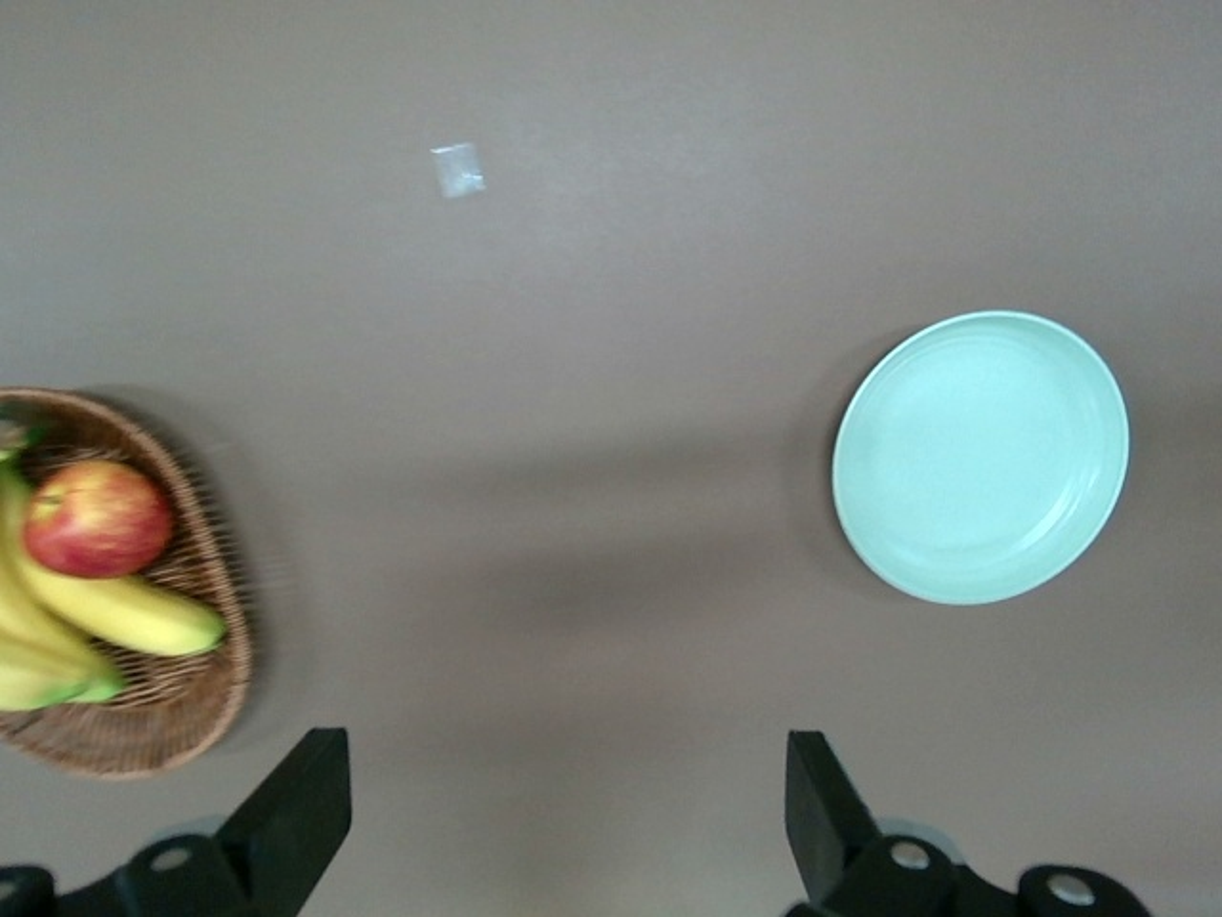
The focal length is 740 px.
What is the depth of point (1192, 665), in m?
0.544
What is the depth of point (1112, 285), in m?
0.485
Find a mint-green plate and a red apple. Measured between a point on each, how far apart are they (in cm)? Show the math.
Mint-green plate: at (980, 459), depth ≈ 50.6 cm
Red apple: at (96, 520), depth ≈ 44.1 cm
Gap across the image ≈ 56.4 cm
Depth gap = 50.6 - 44.1 = 6.5 cm
Straight-line distance = sqrt(gap across the image^2 + depth gap^2) = sqrt(56.4^2 + 6.5^2) = 56.8 cm
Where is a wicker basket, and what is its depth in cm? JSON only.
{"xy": [182, 709], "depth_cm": 52.9}
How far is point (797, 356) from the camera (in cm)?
49.3
